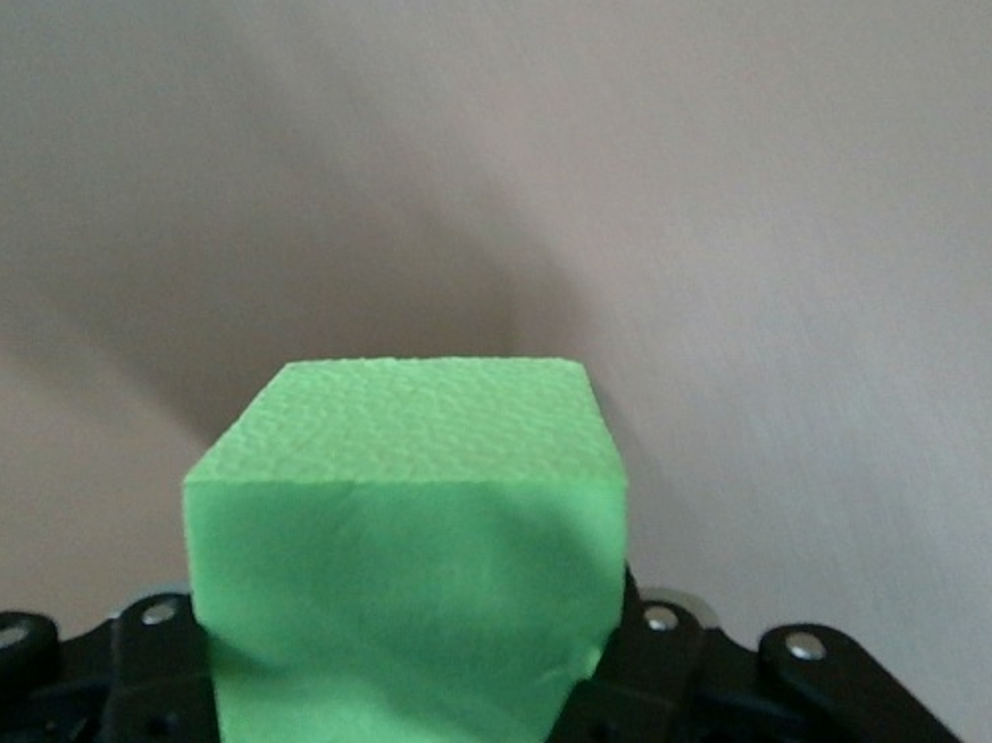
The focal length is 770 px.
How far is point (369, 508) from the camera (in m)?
0.102
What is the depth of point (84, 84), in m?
0.174
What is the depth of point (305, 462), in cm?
10.6
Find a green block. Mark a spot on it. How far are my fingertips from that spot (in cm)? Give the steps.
Where the fingertips would meet: pixel (431, 566), depth ~ 16.4 cm
Green block: pixel (408, 524), depth ~ 10.2 cm
Ahead = object depth - fingertip depth = 10.2 - 16.4 = -6.2 cm
Right of the fingertips ~ 0.1 cm
Down from the fingertips ~ -2.9 cm
Total distance = sqrt(ahead**2 + right**2 + down**2) = sqrt((-6.2)**2 + 0.1**2 + (-2.9)**2) = 6.8 cm
